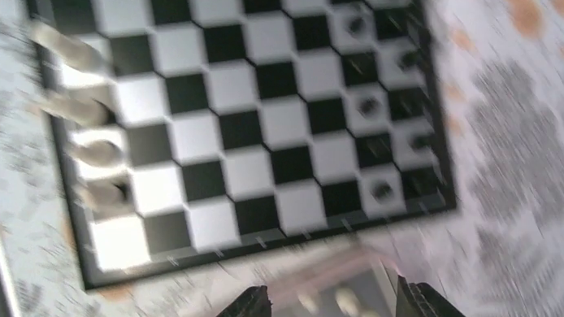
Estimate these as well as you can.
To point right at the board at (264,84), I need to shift 6 cm to the left and 3 cm up.
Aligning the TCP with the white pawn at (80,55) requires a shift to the left.
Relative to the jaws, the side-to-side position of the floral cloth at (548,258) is 19 cm to the right.
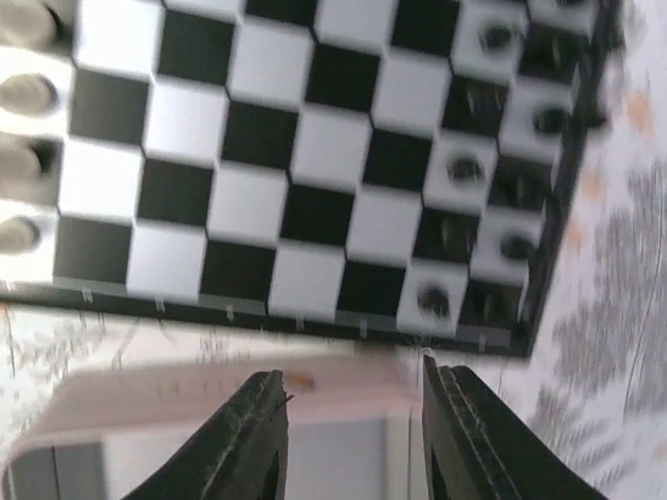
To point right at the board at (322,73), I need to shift 2 cm to the left and 3 cm up.
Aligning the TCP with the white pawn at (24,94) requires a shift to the left.
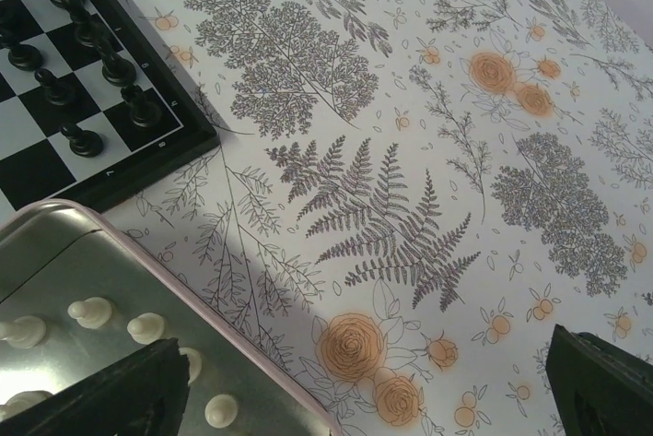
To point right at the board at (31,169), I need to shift 19 cm to the left and 0 cm up.
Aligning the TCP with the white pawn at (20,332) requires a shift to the left.
